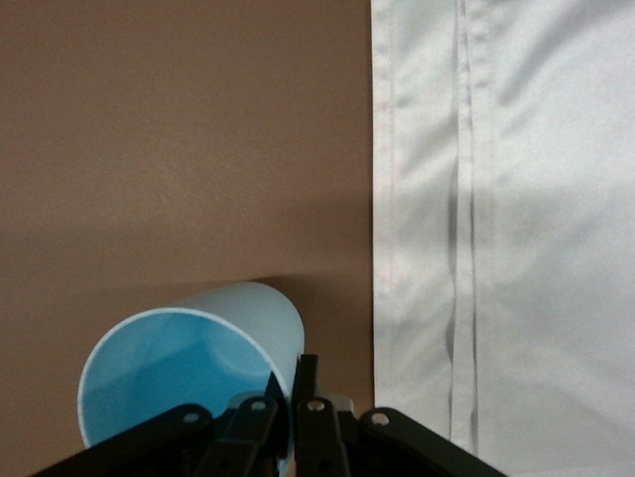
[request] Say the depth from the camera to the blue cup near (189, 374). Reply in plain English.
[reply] Looks like 0.195 m.
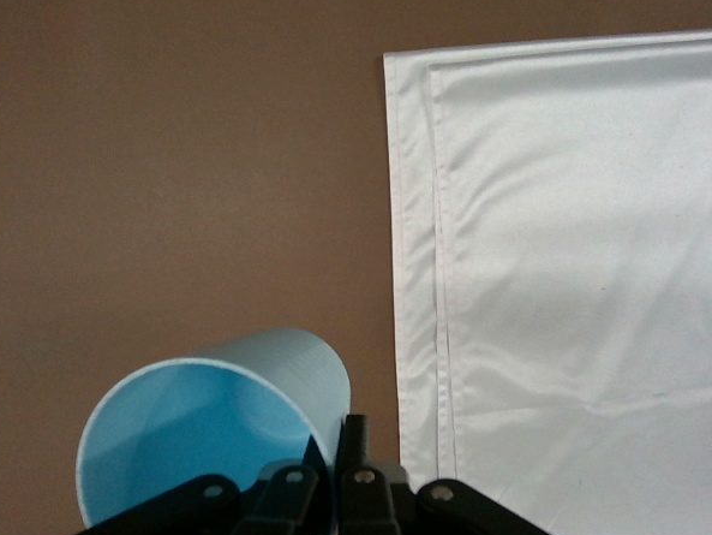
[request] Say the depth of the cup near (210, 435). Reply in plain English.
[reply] Looks like 0.196 m.
